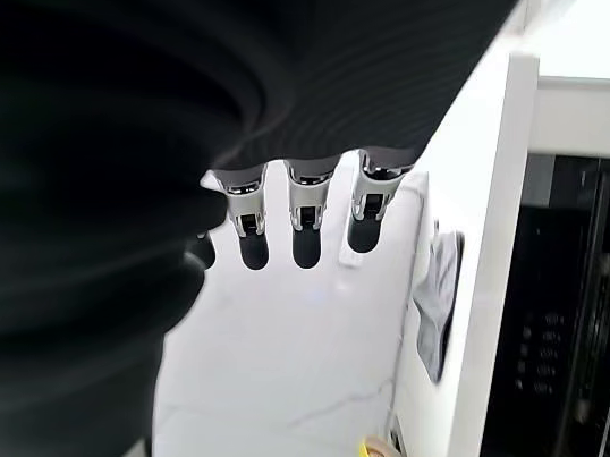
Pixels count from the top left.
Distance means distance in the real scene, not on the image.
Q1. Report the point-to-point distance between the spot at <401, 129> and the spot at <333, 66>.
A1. Going straight from the spot at <401, 129> to the spot at <333, 66> covers 31 mm.

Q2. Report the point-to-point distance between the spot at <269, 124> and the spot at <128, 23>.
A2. Going straight from the spot at <269, 124> to the spot at <128, 23> covers 35 mm.

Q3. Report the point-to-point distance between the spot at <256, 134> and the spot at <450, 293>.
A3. Going straight from the spot at <256, 134> to the spot at <450, 293> covers 390 mm.

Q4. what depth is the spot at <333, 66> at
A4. Relative to the camera, the spot at <333, 66> sits at a depth of 68 mm.

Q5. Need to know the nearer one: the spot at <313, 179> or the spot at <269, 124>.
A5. Comparing how far the spot at <313, 179> and the spot at <269, 124> are from the camera, the nearer is the spot at <269, 124>.

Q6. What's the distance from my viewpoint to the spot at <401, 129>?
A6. Looking through the camera, the spot at <401, 129> is about 93 mm away.

